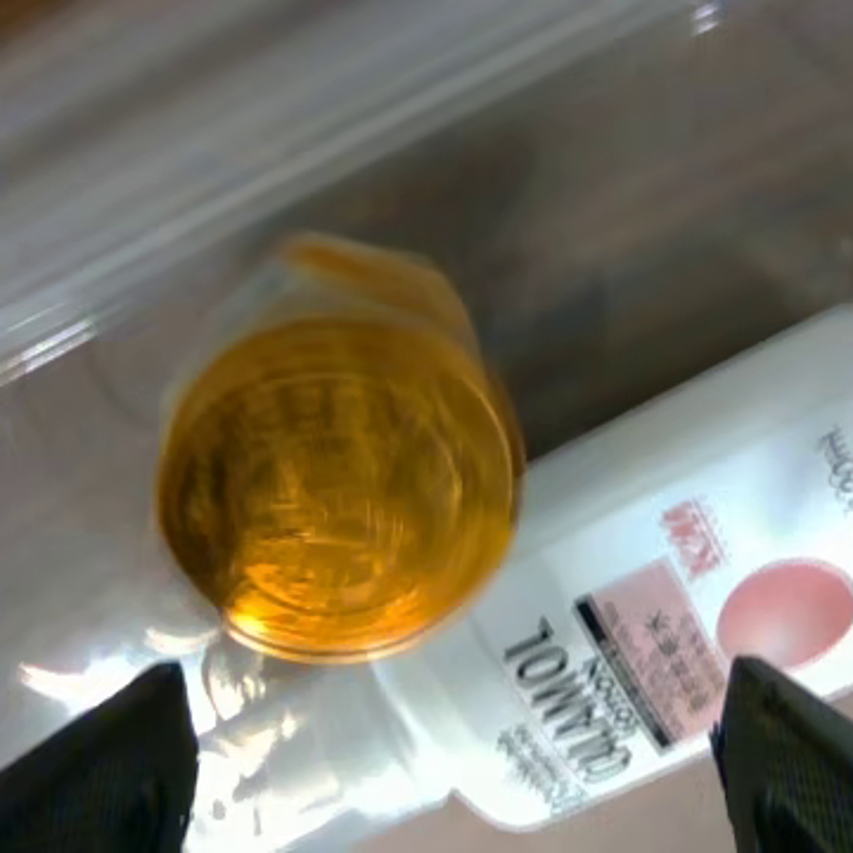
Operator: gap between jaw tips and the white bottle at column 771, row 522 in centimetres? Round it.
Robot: 5 centimeters
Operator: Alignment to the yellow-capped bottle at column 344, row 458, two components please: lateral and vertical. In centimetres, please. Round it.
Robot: left by 1 centimeter and up by 3 centimeters
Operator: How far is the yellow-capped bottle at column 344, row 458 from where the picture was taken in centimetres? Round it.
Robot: 8 centimeters
